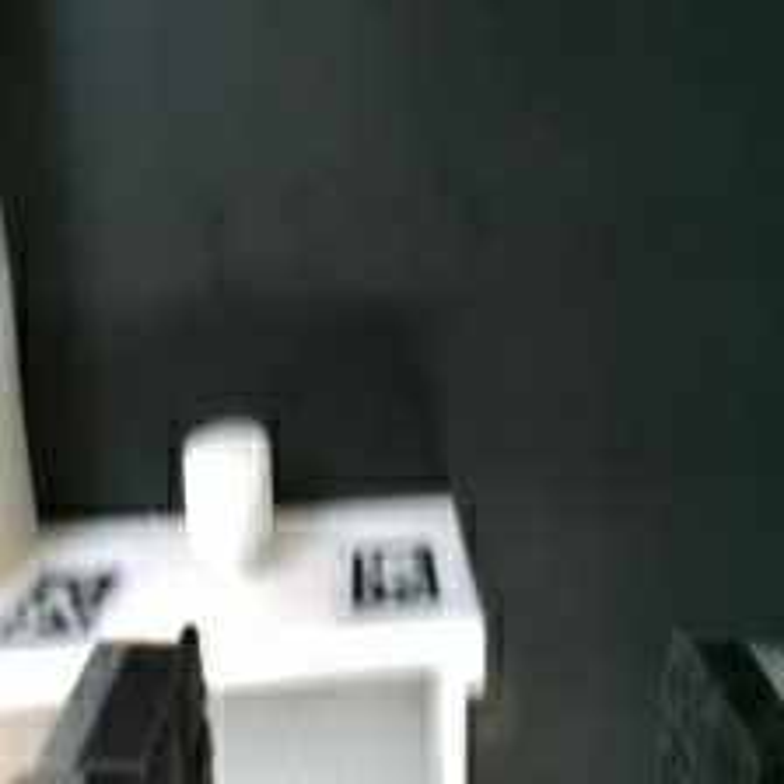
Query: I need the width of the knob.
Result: about 1.9 cm
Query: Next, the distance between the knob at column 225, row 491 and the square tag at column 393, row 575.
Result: about 3.9 cm
